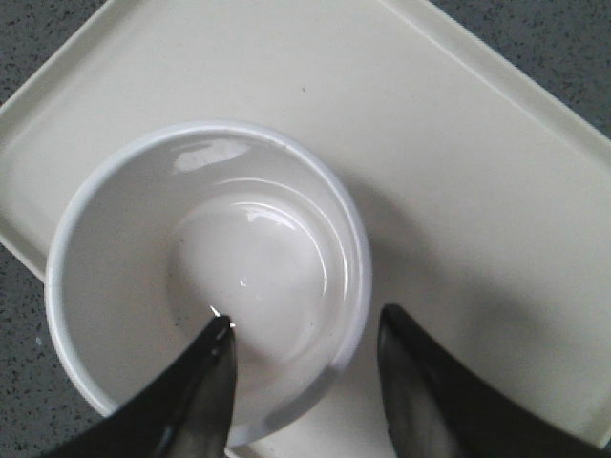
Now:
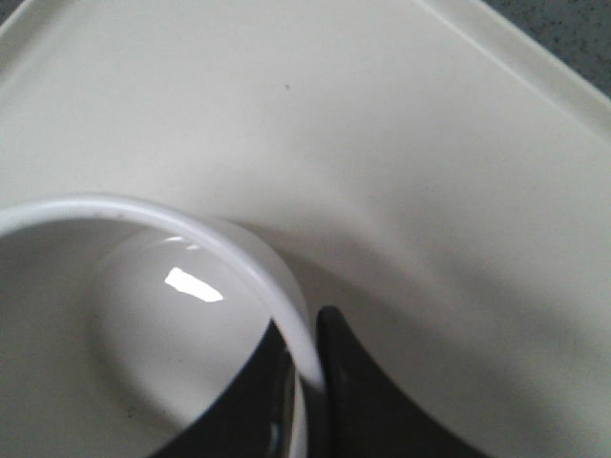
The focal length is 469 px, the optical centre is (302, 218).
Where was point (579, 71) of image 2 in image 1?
[541, 82]
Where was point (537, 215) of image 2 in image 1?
[504, 196]
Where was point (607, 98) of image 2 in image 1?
[562, 104]
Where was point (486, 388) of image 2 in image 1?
[460, 334]
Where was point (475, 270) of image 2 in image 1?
[453, 240]
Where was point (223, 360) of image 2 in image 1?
[249, 306]
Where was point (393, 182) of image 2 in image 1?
[388, 168]
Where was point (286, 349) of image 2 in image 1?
on the gripper
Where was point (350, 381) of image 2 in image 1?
on the gripper
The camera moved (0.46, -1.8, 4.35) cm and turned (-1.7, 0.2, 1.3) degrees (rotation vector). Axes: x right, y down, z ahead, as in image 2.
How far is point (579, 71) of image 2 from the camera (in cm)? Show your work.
Same point in image 1: (541, 82)
Lens distortion: small
Without the rotation = (541, 82) rotated by (1.7, -0.2, -1.3) degrees = (538, 62)
Disparity in x = 538 − 579 = -41 px
Pixels from centre = 538 − 302 = 236 px
Depth = (focal length × move right − pixels from centre × move ahead) ÷ disparity = (469 × 0.46 − 236 × 4.35) ÷ (-41) = (215.74 − 1026.6) ÷ (-41) = -810.86 ÷ (-41) = 19.8 cm
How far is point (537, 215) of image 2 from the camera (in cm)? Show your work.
Same point in image 1: (504, 196)
Lens distortion: small
Without the rotation = (504, 196) rotated by (1.7, -0.2, -1.3) degrees = (502, 178)
Disparity in y = 178 − 215 = -37 px
Pixels from centre = 178 − 218 = -40 px
Depth = (focal length × move down − pixels from centre × move ahead) ÷ disparity = (469 × (-1.8) − (-40) × 4.35) ÷ (-37) = (-844.2 − (-174)) ÷ (-37) = -670.2 ÷ (-37) = 18.1 cm
